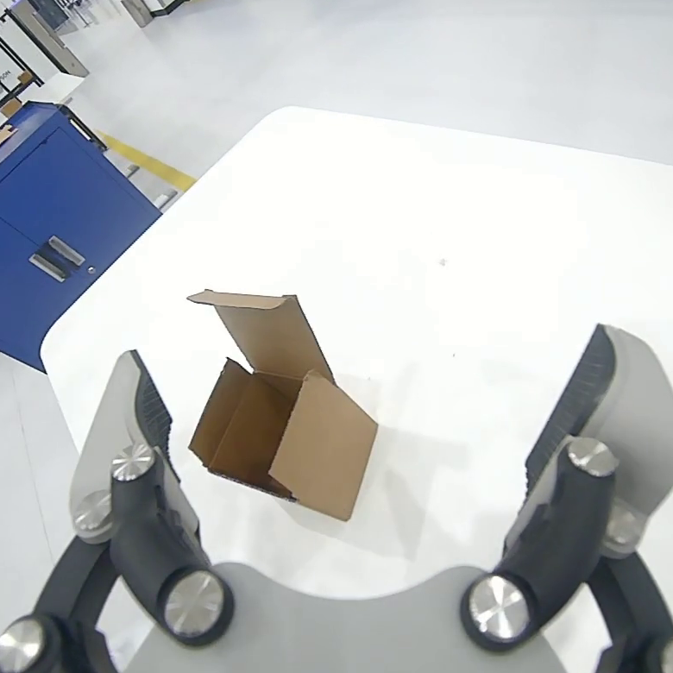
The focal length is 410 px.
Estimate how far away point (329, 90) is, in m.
2.346
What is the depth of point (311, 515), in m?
0.326
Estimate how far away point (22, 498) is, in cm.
153.8
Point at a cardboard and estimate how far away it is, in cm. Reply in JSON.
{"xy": [284, 444], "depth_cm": 25.3}
